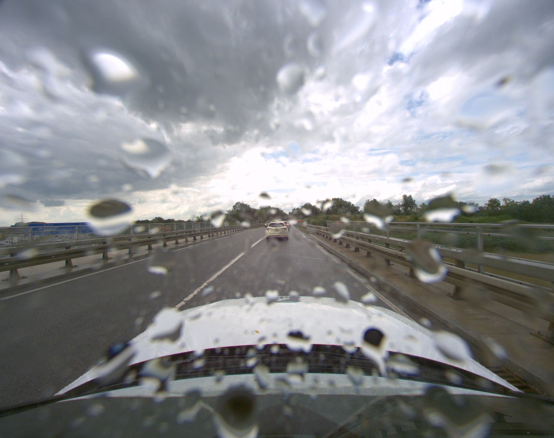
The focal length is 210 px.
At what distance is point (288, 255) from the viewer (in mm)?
8937

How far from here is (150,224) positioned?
52.1 feet

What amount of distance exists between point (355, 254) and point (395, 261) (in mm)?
3035

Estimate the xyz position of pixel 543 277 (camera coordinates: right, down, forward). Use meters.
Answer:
(51.21, 11.43, 40.36)

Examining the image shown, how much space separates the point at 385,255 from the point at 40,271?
10.1m

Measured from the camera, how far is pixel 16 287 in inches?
189

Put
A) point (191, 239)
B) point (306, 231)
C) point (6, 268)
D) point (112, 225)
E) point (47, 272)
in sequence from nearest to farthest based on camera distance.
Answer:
1. point (6, 268)
2. point (47, 272)
3. point (112, 225)
4. point (191, 239)
5. point (306, 231)

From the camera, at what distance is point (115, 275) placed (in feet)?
19.3

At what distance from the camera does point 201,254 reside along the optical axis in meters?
9.60

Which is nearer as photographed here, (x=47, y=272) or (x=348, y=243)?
(x=47, y=272)

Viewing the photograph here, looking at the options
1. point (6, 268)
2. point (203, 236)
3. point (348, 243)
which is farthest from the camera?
point (203, 236)

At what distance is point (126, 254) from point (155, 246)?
10.3 feet

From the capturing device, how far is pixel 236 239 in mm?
17090

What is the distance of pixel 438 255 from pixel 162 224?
18.5 meters

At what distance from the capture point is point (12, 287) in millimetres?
4789

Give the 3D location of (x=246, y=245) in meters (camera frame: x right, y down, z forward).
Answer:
(-2.08, 1.67, 12.57)

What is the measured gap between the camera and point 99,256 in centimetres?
870

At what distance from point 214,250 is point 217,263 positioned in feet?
10.7

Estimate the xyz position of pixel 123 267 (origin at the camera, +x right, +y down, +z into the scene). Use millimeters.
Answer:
(-5223, 1627, 6897)

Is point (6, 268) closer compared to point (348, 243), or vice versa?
point (6, 268)

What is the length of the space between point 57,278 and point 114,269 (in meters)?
1.26

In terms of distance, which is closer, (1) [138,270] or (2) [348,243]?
(1) [138,270]

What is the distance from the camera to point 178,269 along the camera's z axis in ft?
21.4
